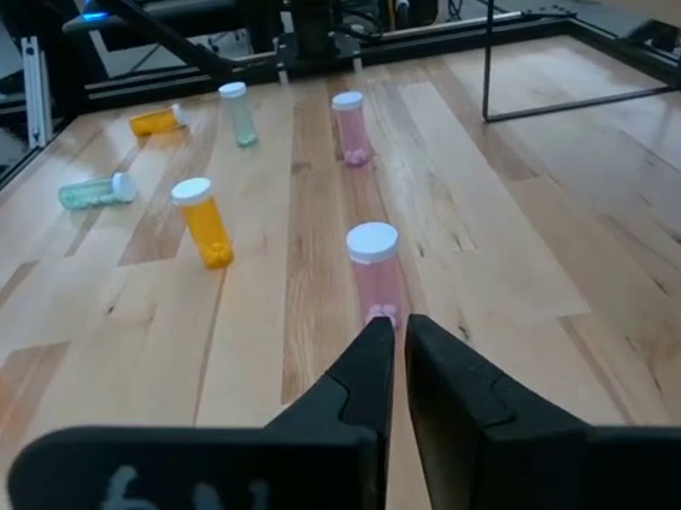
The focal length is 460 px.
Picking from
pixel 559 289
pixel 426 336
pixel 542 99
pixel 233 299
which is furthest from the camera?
pixel 542 99

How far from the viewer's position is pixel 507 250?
11.87 inches

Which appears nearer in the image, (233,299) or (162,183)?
(233,299)

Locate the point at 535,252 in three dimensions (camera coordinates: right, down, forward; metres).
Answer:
(0.128, -0.001, 0.295)

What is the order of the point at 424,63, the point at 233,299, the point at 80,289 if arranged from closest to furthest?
the point at 233,299 → the point at 80,289 → the point at 424,63

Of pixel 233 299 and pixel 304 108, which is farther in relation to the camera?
pixel 304 108

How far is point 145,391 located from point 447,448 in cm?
22.9

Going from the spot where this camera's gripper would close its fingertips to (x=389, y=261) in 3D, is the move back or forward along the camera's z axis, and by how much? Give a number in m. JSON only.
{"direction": "forward", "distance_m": 0.120}

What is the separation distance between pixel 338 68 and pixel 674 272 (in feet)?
1.72

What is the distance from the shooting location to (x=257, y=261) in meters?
0.34

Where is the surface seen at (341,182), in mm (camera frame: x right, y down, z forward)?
(1, -65, 407)

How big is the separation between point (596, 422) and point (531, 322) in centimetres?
6.4

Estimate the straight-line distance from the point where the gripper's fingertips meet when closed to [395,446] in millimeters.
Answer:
120

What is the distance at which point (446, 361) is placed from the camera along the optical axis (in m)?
0.08

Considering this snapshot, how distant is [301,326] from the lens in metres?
0.28

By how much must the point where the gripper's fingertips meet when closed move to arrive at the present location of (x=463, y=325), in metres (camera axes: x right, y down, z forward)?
(0.055, 0.021, 0.148)

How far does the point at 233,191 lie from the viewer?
0.42 metres

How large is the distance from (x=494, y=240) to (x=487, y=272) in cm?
3.5

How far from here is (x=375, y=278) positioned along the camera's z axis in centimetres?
23.2

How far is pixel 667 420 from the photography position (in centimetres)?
19.5

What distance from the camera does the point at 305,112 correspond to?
55.5 cm

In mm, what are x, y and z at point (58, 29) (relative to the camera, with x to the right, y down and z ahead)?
(-373, -300, 617)

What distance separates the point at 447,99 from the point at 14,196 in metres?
0.48

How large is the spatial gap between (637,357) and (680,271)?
78 mm

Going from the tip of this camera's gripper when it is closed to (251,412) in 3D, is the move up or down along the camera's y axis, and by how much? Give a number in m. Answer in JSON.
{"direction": "down", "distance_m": 0.061}

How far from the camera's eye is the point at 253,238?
359 millimetres
